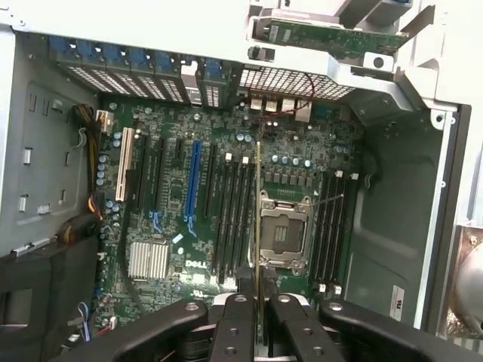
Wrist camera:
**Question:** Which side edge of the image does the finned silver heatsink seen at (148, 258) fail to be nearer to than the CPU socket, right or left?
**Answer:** right

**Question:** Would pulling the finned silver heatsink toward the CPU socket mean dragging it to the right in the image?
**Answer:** yes

